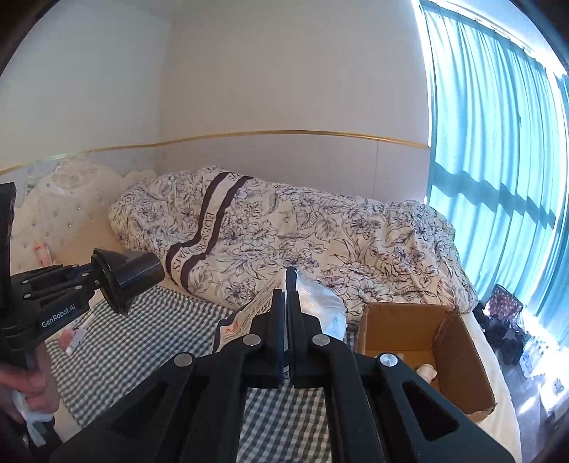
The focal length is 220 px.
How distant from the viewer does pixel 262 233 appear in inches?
33.94

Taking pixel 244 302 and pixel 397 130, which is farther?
pixel 397 130

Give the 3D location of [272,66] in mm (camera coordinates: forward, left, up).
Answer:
(1100, 78, 1122)

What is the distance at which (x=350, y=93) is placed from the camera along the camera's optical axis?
1037mm

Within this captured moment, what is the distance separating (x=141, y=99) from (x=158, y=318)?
69.74 inches

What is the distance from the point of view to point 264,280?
2.103 feet

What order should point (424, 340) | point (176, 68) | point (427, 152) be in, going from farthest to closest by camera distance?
1. point (176, 68)
2. point (427, 152)
3. point (424, 340)

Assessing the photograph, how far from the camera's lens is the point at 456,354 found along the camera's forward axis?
0.978 ft

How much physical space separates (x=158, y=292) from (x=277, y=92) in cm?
127.4

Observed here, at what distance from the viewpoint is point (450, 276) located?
0.52m

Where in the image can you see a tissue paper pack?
[249,321]

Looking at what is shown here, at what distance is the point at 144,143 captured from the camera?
1446 mm

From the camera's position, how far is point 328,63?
3.283 feet

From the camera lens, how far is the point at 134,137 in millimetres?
1337

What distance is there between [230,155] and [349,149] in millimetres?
770

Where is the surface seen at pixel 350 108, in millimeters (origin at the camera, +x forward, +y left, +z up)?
(1070, -386, 759)

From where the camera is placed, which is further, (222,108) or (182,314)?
(222,108)

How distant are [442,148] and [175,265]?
5.044ft

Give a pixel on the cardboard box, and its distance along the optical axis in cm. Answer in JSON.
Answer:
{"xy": [423, 321], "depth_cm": 39.3}
